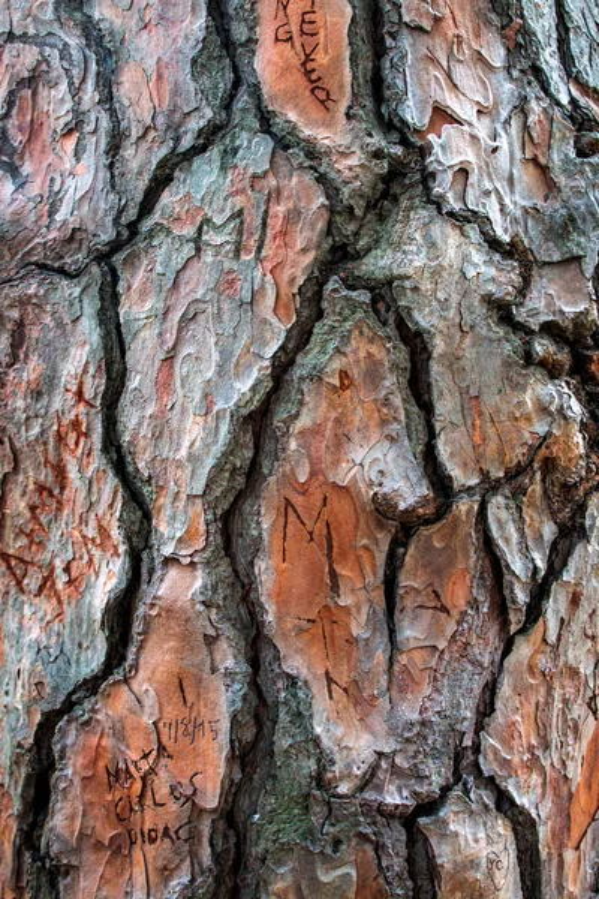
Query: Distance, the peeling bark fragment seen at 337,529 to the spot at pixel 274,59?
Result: 24.6 centimetres
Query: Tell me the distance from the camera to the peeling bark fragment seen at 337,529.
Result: 68.8 centimetres
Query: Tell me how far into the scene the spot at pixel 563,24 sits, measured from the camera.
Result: 77.0 centimetres
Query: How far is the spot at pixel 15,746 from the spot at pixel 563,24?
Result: 50.4 centimetres
